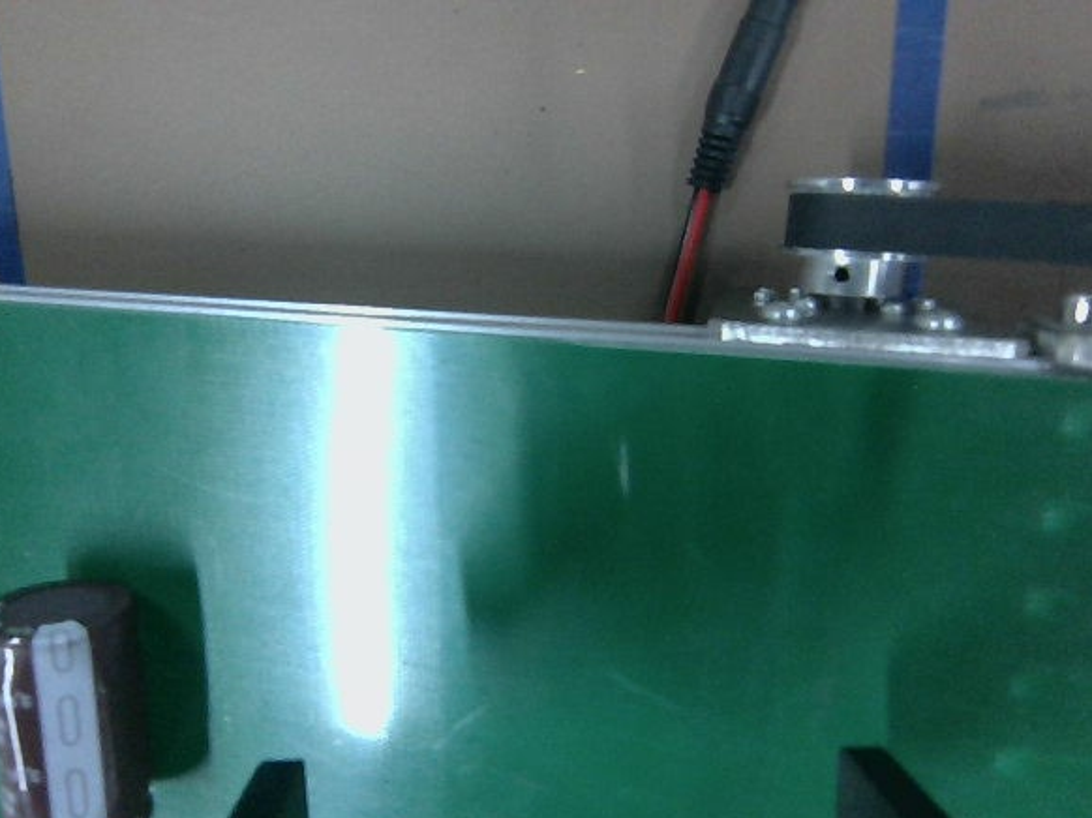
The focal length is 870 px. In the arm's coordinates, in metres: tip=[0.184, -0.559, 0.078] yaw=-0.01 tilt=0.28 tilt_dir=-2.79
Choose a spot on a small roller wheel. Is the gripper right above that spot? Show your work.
Small roller wheel: pixel (862, 276)
Where the gripper would land: (580, 733)
Gap right in the image: about 0.050 m
Gap up in the image: about 0.089 m
Image right, in the arm's axes = (cos(yaw), sin(yaw)) = (cos(-0.01), sin(-0.01)) = (1.000, -0.010)
Image up, in the arm's axes = (-sin(yaw), cos(yaw)) = (0.010, 1.000)
Move = gap right * image right + gap up * image up = 0.050 * (1.000, -0.010) + 0.089 * (0.010, 1.000) = (0.051, 0.088) m
Goal = tip + move = (0.184, -0.559) + (0.051, 0.088) = (0.235, -0.471) m
Distance to move = sqrt(0.051^2 + 0.088^2) = 0.102 m
Lined up (within 0.02 m)? 0.102 >= 0.02, so no
